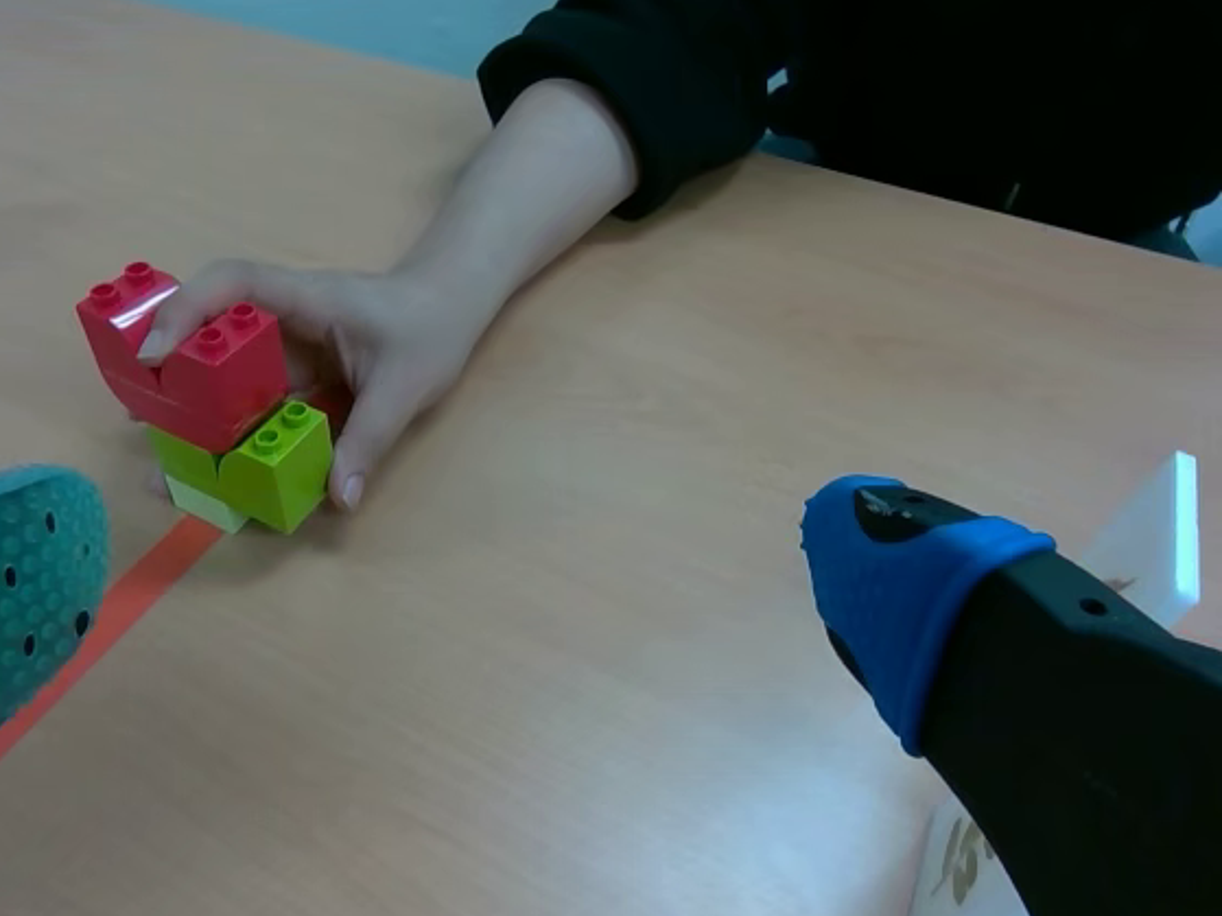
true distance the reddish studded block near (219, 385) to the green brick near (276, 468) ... 36 mm.
